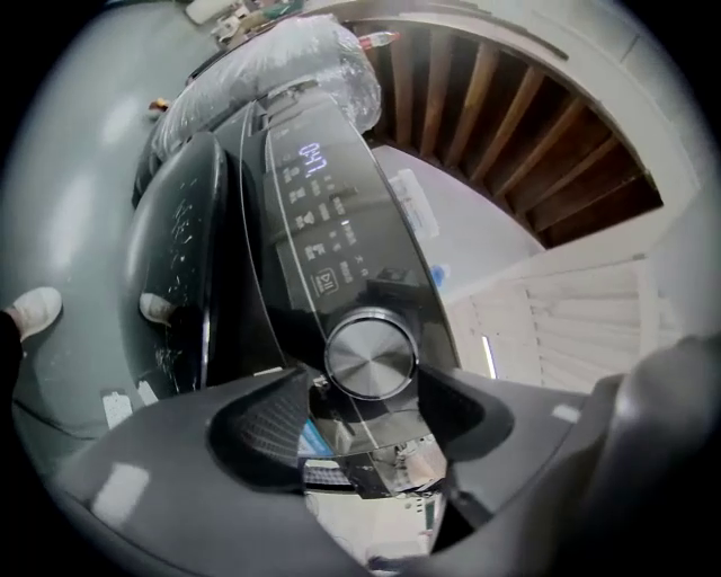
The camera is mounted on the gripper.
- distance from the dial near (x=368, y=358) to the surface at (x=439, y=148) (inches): 76
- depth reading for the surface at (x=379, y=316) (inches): 4
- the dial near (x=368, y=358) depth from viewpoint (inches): 4
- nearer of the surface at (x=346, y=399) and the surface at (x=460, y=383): surface at (x=460, y=383)
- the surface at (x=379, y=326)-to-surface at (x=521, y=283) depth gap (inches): 68
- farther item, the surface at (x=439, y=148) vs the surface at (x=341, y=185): surface at (x=439, y=148)
